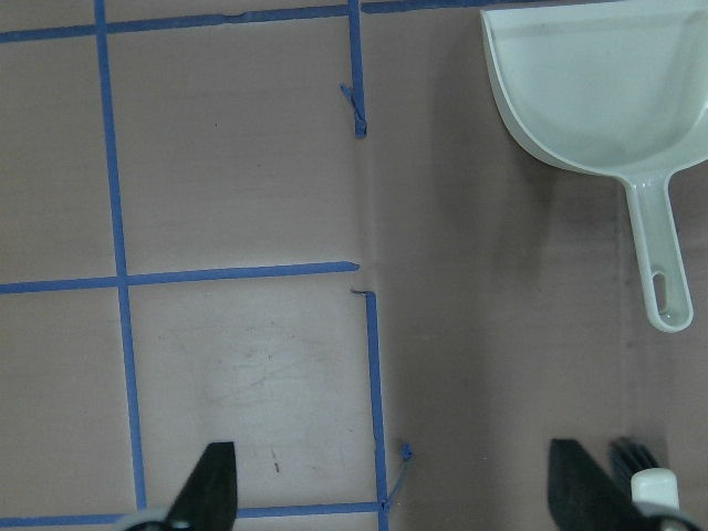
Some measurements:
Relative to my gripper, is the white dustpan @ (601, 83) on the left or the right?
Right
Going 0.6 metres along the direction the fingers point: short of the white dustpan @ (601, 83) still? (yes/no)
No
